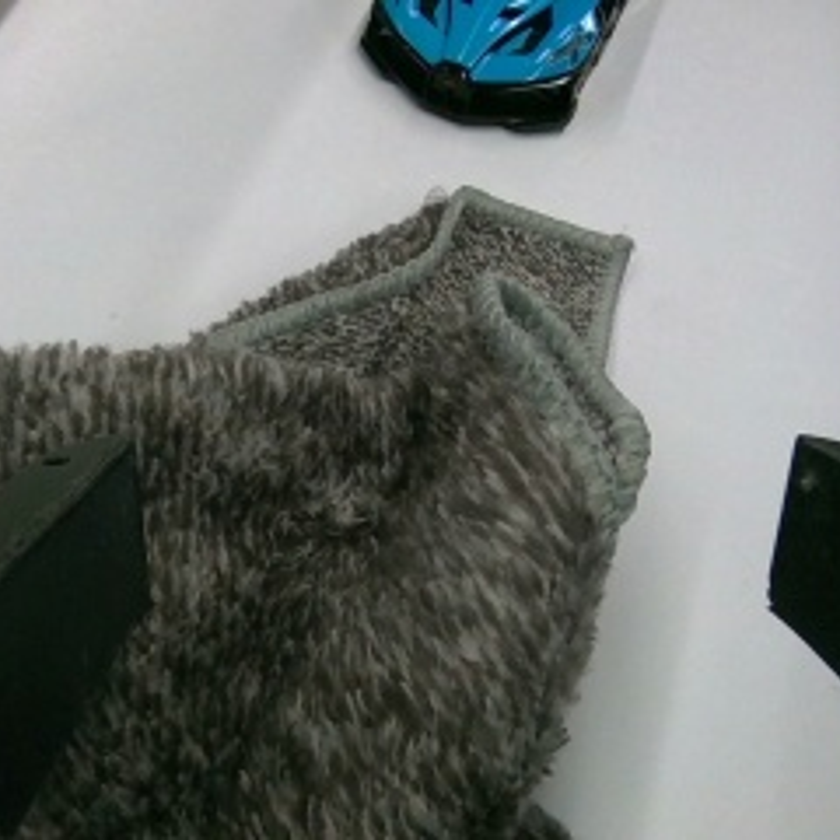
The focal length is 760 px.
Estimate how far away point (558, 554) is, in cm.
9.6
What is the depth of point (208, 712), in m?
0.11
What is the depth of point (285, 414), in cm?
12.9
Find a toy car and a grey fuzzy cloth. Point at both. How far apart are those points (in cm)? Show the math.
Toy car: pixel (491, 61), depth ≈ 20.8 cm
Grey fuzzy cloth: pixel (390, 435), depth ≈ 14.1 cm
Difference across the image ≈ 10.5 cm
Depth difference = 20.8 − 14.1 = 6.7 cm
Straight-line distance = √(difference across the image² + depth difference²) = √(10.5² + 6.7²) = 12.5 cm
